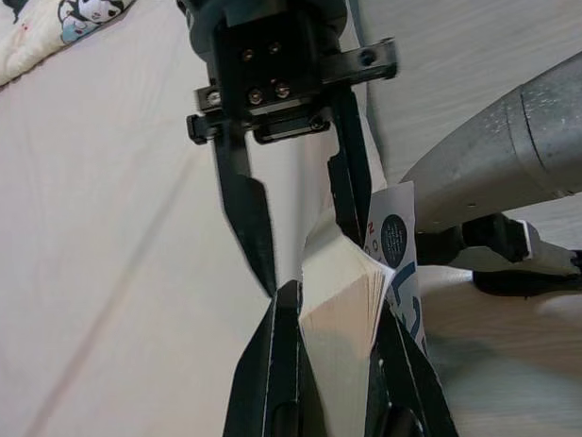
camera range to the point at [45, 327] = 47 cm
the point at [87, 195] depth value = 54 cm
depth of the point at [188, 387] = 33 cm
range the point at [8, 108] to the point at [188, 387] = 81 cm
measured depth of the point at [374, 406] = 7 cm
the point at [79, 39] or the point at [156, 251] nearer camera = the point at [156, 251]
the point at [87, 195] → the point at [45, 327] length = 18 cm
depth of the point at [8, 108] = 83 cm
